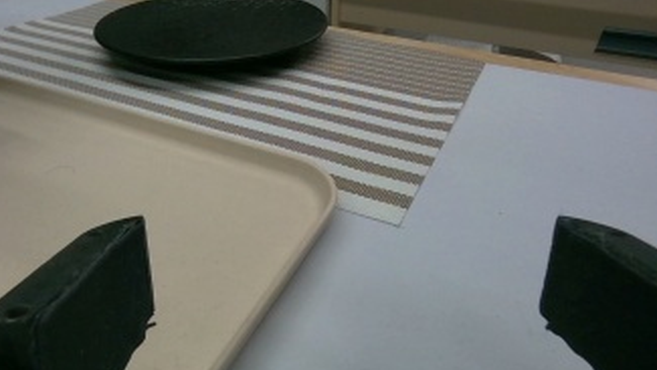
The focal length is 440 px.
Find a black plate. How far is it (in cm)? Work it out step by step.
Pixel: (205, 27)
Endpoints: (96, 29), (324, 29)
Apparent span = 324 - 96 = 228 px
Actual span ≈ 19.9 cm
Depth = focal length * actual span / apparent span = 440 * 19.9 / 228 = 38.4 cm
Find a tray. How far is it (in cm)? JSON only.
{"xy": [17, 162], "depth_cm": 25.1}
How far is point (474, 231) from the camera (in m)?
0.216
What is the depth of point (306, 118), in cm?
30.3
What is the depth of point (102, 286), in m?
0.074
